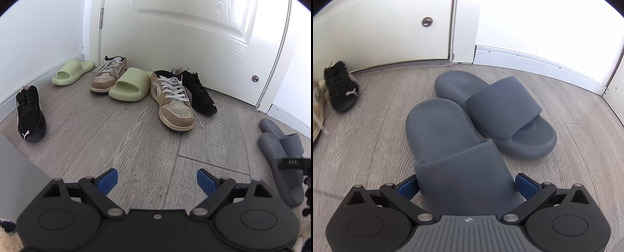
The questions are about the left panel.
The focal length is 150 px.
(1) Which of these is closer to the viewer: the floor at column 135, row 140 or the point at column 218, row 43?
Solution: the floor at column 135, row 140
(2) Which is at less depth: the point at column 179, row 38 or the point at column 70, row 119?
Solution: the point at column 70, row 119
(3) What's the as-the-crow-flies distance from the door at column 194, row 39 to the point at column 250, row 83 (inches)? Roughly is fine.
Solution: 13 in
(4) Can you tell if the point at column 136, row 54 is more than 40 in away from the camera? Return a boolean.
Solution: false
